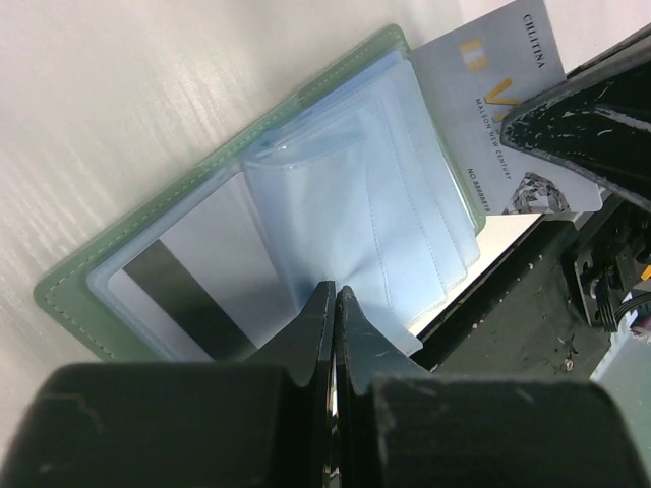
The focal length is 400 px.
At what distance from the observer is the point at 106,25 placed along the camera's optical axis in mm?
110

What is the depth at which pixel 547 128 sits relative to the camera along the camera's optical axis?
0.14m

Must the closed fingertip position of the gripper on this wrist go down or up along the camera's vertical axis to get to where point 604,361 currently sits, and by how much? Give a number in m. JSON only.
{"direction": "down", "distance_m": 0.067}

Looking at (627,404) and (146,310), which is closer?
(146,310)

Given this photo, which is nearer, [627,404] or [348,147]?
[348,147]

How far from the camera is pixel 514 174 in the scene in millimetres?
165

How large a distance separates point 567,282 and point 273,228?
0.677ft

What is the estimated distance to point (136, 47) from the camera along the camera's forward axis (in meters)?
0.11

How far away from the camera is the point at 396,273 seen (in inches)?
6.50

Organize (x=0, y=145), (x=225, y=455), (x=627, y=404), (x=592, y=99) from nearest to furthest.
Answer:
(x=225, y=455), (x=0, y=145), (x=592, y=99), (x=627, y=404)

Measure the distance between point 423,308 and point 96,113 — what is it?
14.2 cm

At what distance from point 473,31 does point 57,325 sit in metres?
0.17

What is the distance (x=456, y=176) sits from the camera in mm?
179

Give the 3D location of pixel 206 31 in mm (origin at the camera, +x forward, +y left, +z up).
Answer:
(124, 39, 67)

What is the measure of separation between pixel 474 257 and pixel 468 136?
5.7 centimetres

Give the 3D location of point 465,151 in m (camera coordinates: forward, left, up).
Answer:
(0.173, -0.059, 0.041)

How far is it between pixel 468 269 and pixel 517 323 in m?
0.05

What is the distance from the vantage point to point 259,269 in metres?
0.14

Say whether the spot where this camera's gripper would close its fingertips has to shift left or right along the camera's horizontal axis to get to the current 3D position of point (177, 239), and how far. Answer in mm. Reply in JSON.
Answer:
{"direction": "left", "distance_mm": 47}

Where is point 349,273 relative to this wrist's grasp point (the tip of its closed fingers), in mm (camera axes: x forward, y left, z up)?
(5, -6, 8)

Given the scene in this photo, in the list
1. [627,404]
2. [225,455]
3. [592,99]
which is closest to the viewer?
[225,455]

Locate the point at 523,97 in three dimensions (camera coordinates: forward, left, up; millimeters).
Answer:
(143, -70, 54)

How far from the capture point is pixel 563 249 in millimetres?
245

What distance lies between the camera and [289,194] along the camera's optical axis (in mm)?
138

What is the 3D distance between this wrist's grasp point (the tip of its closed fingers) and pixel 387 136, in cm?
6.5
